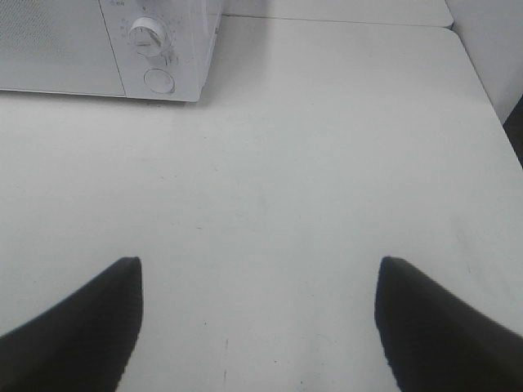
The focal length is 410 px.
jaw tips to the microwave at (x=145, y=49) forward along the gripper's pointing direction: 36.6 cm
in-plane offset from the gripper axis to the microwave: Left 11.7 cm, up 4.6 cm
